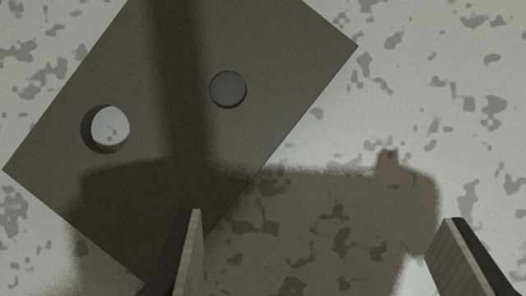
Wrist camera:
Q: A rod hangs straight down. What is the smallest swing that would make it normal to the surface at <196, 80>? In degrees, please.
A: 0
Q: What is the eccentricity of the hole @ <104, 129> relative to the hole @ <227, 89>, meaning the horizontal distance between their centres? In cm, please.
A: 5.0
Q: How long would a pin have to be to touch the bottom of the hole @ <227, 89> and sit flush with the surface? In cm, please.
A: 0.4
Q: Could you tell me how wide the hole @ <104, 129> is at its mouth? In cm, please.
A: 2.0
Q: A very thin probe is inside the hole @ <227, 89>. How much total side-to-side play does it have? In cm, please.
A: 1.5
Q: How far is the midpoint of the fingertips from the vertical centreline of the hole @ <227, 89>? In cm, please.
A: 5.6
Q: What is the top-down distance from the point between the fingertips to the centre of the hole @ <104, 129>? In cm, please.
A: 8.5
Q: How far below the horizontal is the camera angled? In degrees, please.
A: 87
